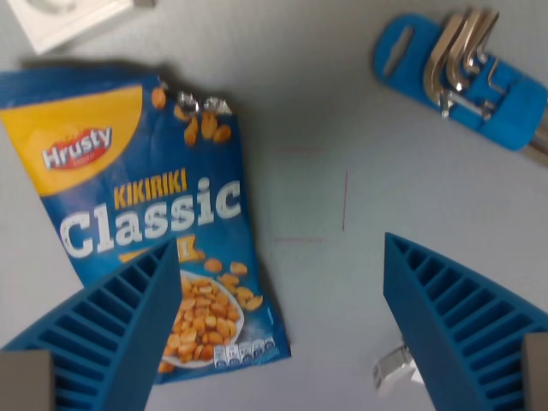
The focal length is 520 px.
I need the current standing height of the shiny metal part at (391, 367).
0.8 in

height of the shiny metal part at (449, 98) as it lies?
1.6 in

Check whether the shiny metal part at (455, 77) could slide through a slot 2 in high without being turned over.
Yep

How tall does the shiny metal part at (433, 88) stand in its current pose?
0.6 in

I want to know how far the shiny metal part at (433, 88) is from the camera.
12.8 in

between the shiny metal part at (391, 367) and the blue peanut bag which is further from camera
The shiny metal part

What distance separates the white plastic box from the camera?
11.1 in

